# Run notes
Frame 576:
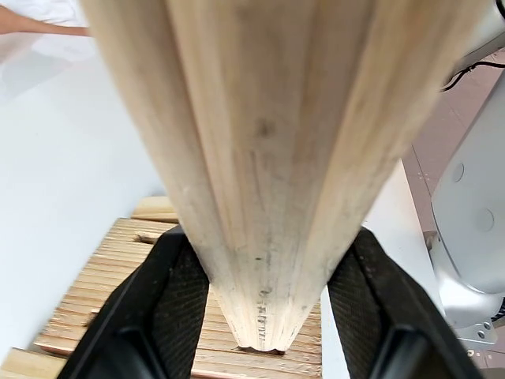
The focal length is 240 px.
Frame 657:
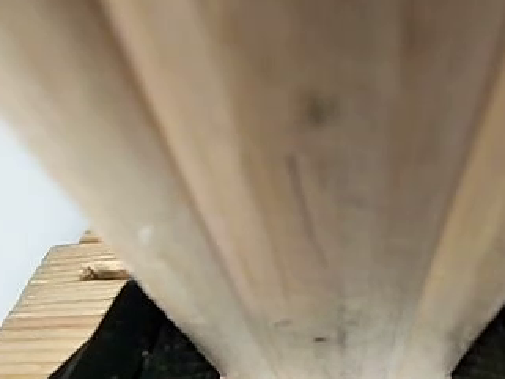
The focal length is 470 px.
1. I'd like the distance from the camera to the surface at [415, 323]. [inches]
About 2.3 inches
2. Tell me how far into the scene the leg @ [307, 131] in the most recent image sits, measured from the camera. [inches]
About 1.6 inches
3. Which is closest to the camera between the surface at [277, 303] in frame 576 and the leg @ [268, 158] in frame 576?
The leg @ [268, 158] in frame 576
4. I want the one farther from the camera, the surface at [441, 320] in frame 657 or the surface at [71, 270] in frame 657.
The surface at [71, 270] in frame 657
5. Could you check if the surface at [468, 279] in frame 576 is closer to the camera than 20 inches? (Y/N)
Y
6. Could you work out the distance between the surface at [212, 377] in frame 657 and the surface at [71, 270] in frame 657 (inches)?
About 6.0 inches
